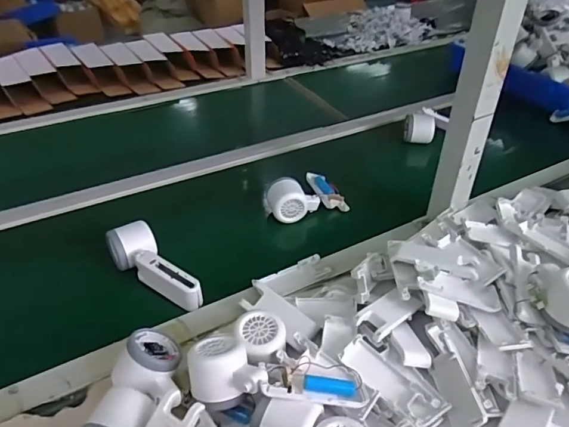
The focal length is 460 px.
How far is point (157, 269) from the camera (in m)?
0.59
